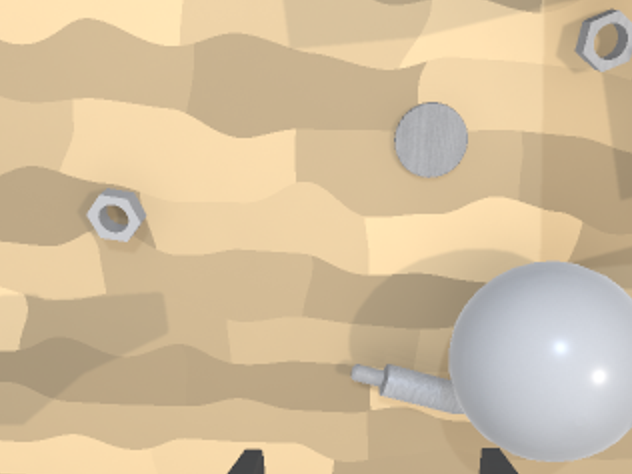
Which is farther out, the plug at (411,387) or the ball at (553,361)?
the plug
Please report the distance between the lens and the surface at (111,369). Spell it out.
twenty-one centimetres
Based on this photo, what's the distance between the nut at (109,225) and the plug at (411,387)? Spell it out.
ten centimetres
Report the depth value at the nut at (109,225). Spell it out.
nineteen centimetres
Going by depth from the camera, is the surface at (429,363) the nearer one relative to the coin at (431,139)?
no
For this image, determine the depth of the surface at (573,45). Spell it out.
seventeen centimetres
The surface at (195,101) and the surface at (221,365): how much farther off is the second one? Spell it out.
three centimetres
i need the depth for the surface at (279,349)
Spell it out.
twenty-one centimetres
